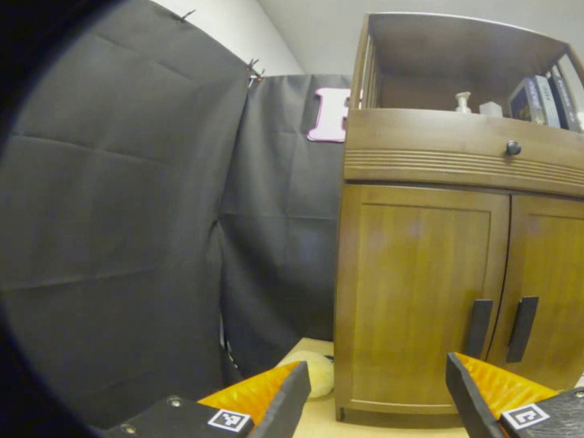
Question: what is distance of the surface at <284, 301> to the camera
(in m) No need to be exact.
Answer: 0.98

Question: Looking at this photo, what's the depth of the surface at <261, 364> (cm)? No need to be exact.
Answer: 103

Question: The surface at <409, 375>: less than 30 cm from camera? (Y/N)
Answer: N

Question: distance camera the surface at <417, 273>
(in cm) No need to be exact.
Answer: 38

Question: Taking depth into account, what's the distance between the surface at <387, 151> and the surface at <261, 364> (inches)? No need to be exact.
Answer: 44

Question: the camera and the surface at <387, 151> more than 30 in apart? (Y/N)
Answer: N

